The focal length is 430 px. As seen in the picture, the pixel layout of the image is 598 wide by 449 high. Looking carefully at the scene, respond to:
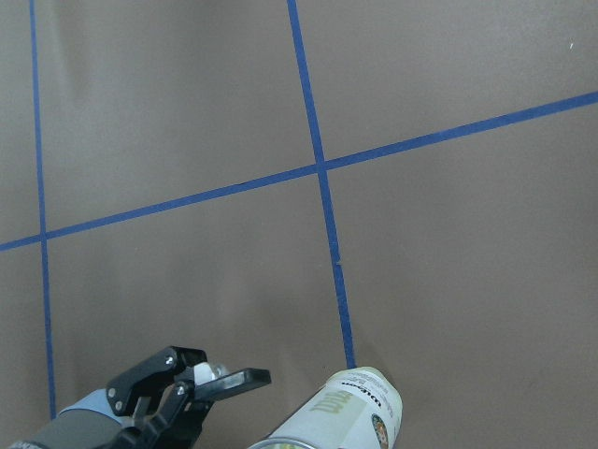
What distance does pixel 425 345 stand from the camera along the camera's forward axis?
0.407 metres

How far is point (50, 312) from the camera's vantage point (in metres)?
0.571

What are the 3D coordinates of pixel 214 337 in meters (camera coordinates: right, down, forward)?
(-0.095, 0.128, 0.484)

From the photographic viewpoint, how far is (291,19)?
0.489 meters

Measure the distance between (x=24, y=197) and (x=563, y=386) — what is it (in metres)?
0.682

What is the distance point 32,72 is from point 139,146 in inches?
9.44

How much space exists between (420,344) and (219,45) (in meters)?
0.406

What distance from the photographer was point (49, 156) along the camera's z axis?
599 mm

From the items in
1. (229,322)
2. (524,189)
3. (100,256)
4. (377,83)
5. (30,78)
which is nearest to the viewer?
(524,189)

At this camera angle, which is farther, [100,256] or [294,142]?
[100,256]

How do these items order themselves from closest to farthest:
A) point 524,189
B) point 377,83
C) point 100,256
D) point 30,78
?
point 524,189 < point 377,83 < point 100,256 < point 30,78

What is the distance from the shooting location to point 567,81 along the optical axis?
0.387 metres

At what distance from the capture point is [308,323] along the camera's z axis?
1.469 ft

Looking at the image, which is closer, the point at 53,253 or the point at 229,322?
the point at 229,322

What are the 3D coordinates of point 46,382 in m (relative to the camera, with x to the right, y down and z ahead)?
(-0.331, 0.208, 0.562)

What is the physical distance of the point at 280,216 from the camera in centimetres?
47.0

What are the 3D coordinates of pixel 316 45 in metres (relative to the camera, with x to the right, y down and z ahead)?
(0.019, -0.196, 0.476)

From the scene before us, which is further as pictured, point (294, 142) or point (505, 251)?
point (294, 142)

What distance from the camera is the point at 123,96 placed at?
56.3 centimetres

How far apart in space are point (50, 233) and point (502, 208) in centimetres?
55.7

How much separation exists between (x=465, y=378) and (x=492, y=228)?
0.455 feet

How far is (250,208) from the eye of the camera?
48.4cm
